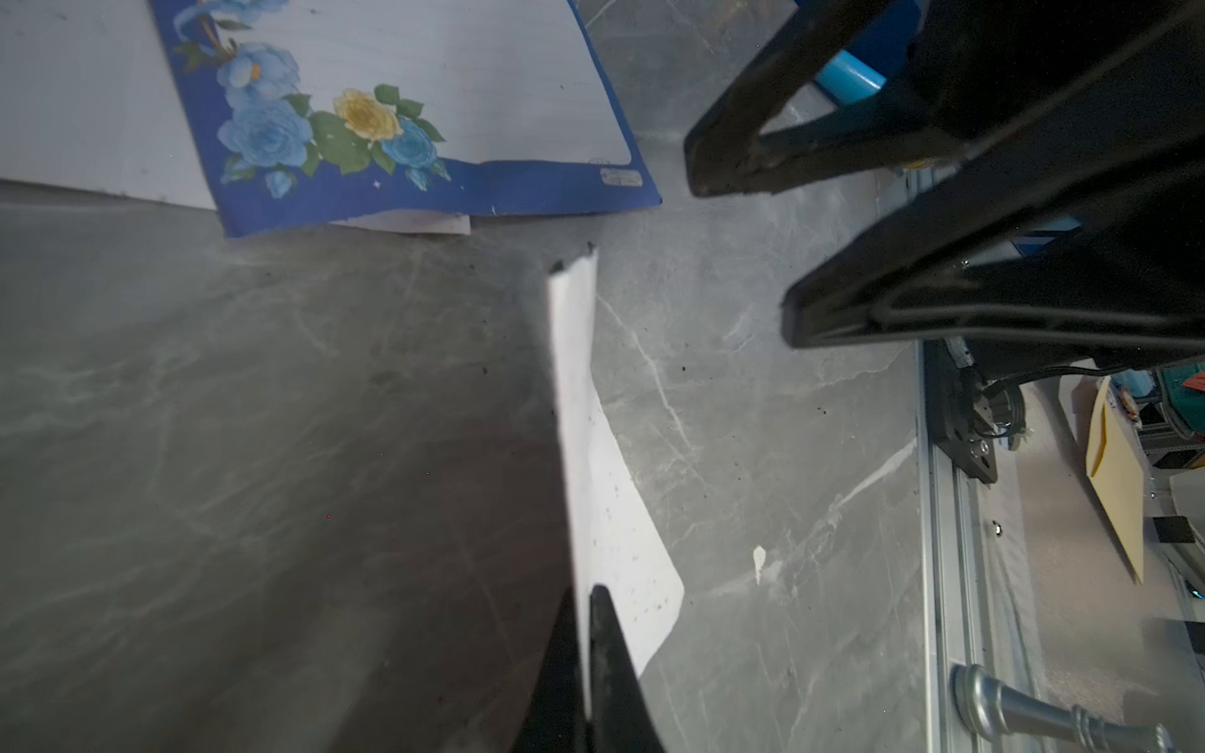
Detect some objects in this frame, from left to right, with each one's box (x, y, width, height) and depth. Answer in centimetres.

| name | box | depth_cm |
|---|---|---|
| blue floral paper | [152, 0, 508, 237] | 12.1 |
| white paper sheet | [228, 0, 403, 165] | 17.5 |
| silver metal rod | [952, 665, 223, 88] | 20.7 |

